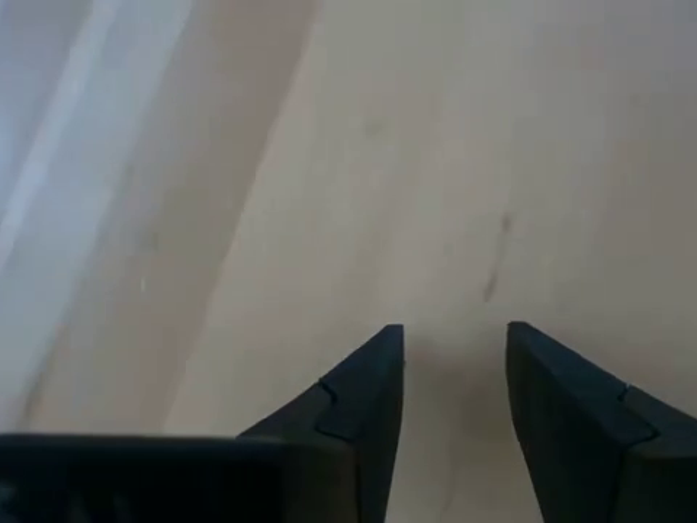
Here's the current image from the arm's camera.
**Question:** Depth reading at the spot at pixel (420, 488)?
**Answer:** 0.109 meters

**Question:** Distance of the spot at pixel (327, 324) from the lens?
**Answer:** 0.125 meters

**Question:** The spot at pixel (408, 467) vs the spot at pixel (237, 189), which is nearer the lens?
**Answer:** the spot at pixel (408, 467)

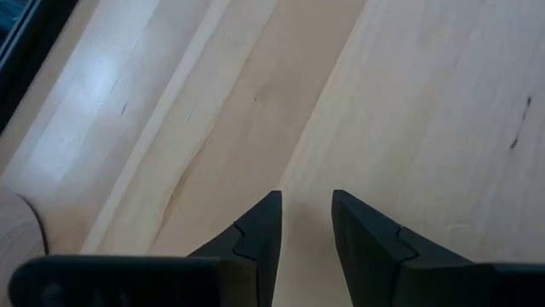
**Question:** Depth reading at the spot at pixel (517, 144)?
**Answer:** 0.098 meters

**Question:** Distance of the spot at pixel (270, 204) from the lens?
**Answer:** 0.090 meters

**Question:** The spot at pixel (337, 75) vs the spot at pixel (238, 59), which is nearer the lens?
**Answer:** the spot at pixel (337, 75)

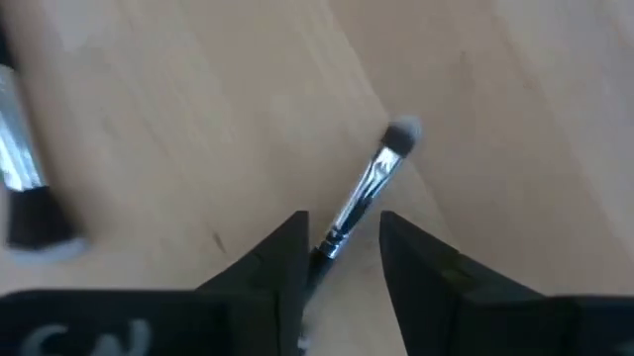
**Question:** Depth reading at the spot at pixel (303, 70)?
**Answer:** 0.109 meters

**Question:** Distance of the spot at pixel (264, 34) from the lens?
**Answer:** 0.110 meters

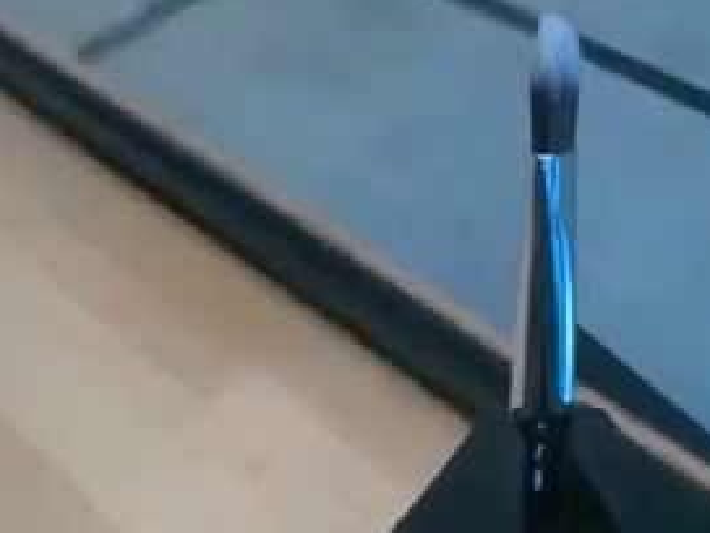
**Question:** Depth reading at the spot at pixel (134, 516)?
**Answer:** 0.277 meters

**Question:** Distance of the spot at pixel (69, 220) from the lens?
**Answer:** 0.368 meters

